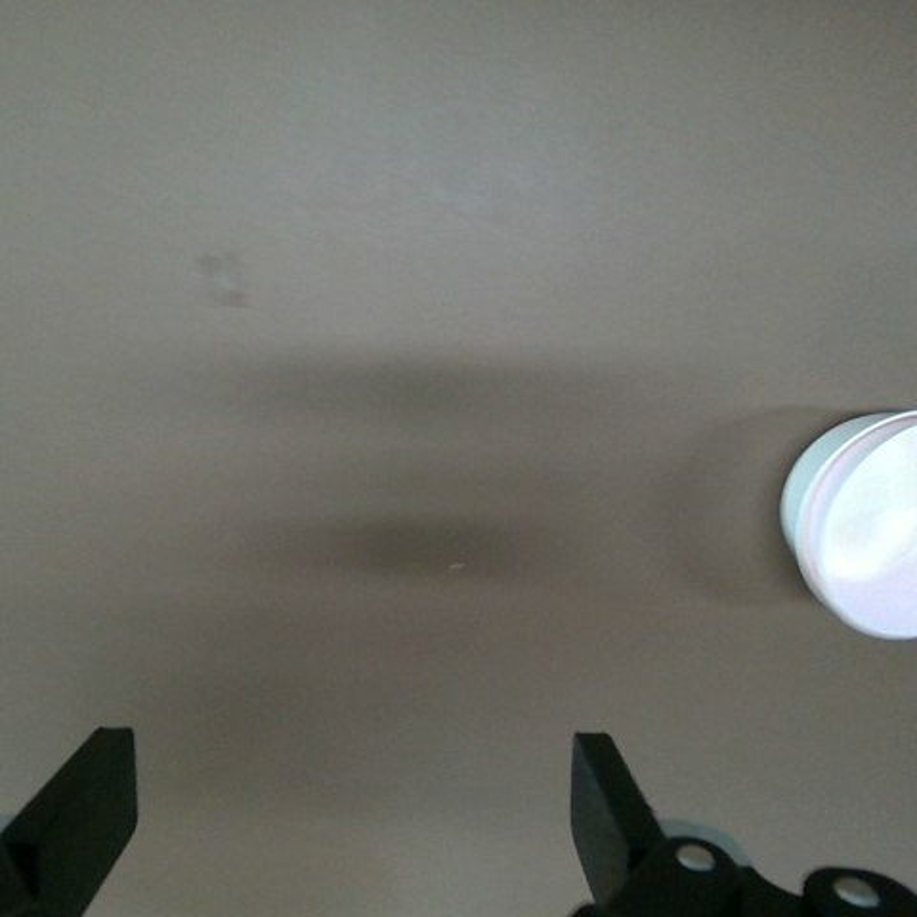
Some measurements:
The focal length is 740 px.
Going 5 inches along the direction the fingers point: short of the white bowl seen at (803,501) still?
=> yes
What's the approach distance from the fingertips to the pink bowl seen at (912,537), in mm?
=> 263 millimetres along the approach axis.
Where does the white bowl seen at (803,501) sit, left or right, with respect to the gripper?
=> The answer is right.
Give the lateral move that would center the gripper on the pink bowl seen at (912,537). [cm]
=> That's 30.5 centimetres right.
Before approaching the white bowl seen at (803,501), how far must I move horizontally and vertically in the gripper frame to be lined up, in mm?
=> It's 231 millimetres right and 22 millimetres up.
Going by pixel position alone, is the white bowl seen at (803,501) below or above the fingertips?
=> In the camera image, the white bowl seen at (803,501) is above the fingertips.
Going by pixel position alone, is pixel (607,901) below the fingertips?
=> Yes.
